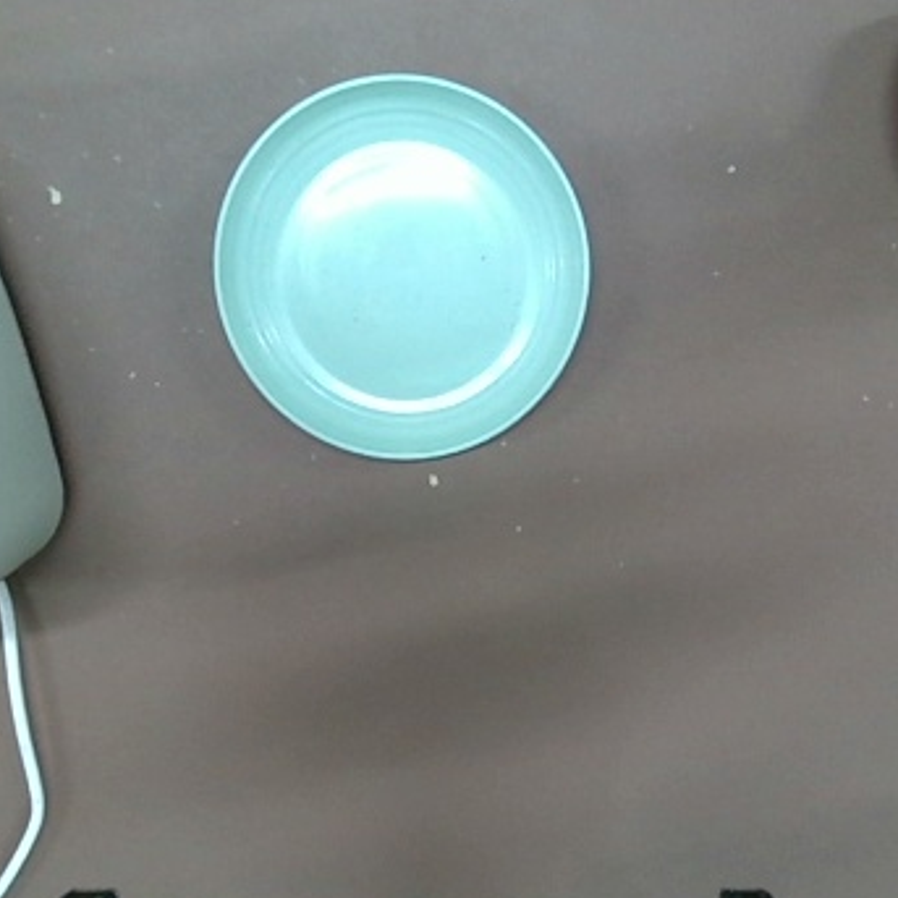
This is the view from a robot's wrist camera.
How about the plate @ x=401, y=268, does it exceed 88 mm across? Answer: Yes.
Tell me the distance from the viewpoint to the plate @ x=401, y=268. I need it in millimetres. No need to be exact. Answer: 553 mm.
